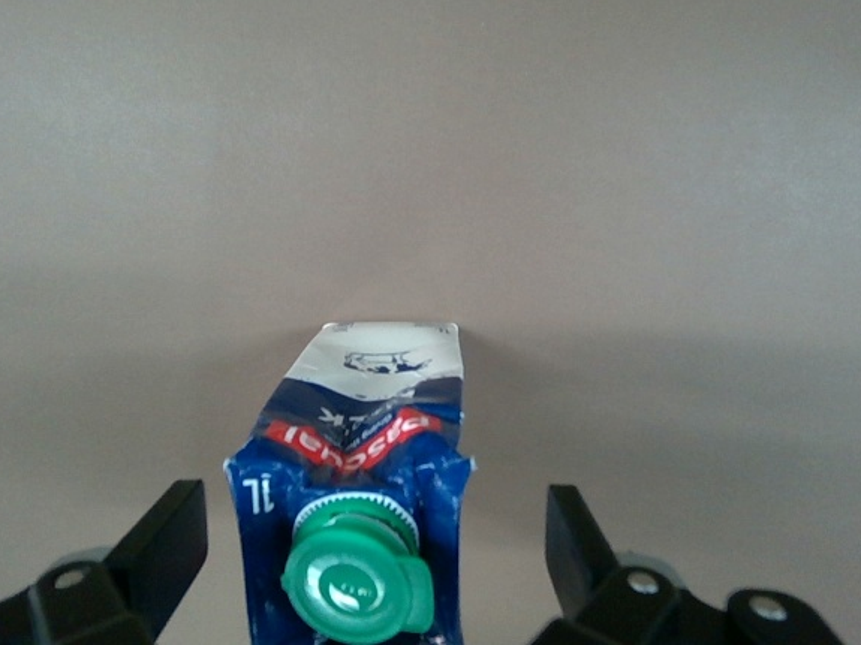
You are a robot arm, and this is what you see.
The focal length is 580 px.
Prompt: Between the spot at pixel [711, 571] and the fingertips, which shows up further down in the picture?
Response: the spot at pixel [711, 571]

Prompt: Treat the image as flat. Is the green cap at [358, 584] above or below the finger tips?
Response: below

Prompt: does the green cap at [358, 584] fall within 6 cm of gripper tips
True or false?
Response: true

